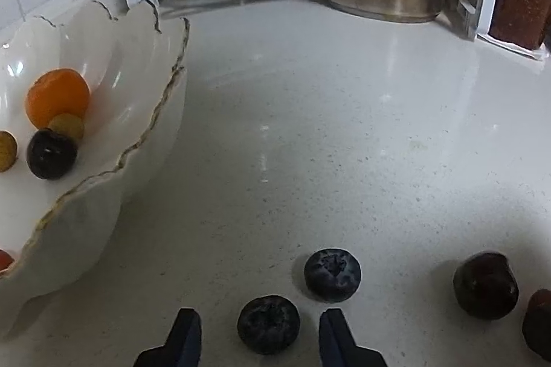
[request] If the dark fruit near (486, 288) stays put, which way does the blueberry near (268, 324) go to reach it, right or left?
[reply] right
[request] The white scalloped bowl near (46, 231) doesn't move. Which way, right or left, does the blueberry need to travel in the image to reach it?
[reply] left
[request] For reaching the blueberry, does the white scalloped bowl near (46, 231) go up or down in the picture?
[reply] down
